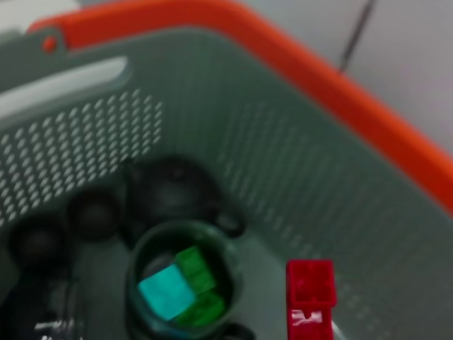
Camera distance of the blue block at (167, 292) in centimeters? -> 34.6 cm
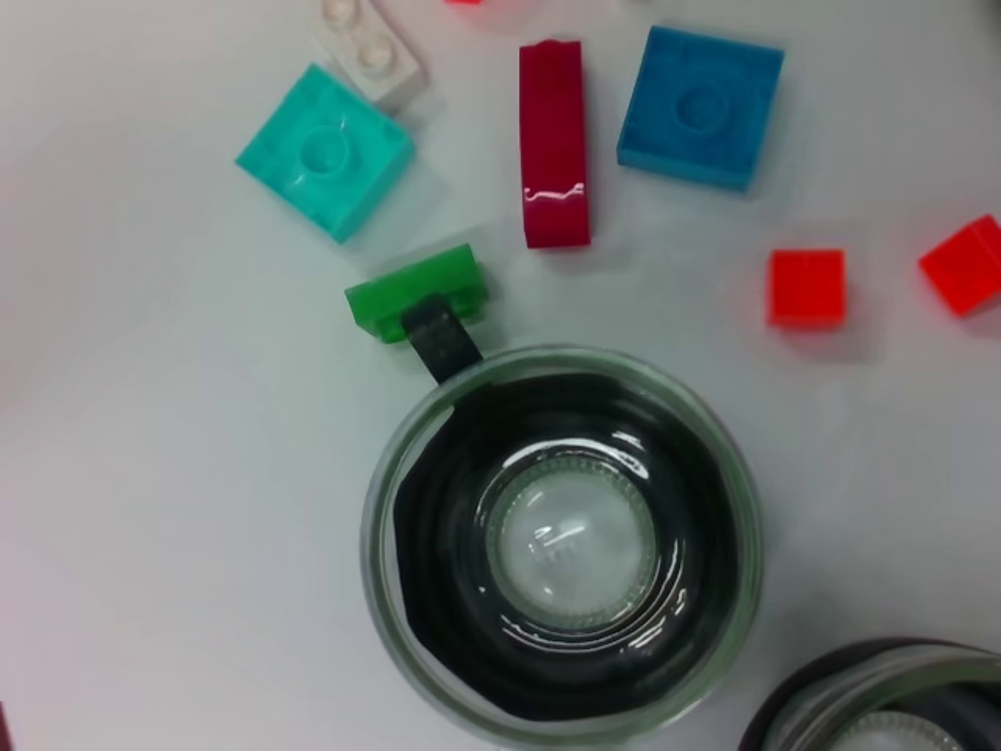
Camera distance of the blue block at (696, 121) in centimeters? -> 22.3 cm
